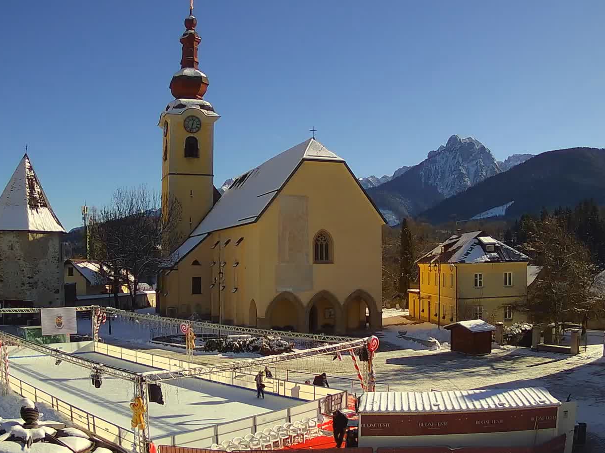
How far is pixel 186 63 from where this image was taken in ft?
173

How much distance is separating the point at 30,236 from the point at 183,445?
106 ft

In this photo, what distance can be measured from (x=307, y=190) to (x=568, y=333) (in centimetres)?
1778

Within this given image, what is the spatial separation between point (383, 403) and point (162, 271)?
108ft

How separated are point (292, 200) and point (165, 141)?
18796 millimetres

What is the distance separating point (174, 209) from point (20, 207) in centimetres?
1158

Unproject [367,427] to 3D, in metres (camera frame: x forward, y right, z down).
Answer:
(14.62, 1.48, 4.63)

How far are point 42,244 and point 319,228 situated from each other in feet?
64.2

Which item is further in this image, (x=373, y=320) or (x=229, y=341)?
(x=373, y=320)

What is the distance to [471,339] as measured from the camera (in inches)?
1203

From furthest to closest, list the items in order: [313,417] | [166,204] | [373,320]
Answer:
[166,204] → [373,320] → [313,417]

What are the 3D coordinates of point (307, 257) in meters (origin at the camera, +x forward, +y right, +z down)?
(37.63, 0.32, 1.83)

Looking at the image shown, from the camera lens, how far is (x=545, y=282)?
33864 millimetres

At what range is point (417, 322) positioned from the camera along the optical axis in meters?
45.7

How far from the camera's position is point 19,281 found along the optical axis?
42.7 metres

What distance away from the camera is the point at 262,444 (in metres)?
15.2

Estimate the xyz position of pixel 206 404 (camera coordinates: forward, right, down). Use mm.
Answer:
(20153, -3039, 5639)

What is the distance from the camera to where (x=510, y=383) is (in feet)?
76.1

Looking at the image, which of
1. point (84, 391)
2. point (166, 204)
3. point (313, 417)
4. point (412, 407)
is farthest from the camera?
point (166, 204)

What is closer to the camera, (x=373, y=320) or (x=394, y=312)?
(x=373, y=320)

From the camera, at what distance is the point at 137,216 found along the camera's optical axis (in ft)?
158

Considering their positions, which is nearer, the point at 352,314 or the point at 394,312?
the point at 352,314

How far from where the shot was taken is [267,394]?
2109 cm
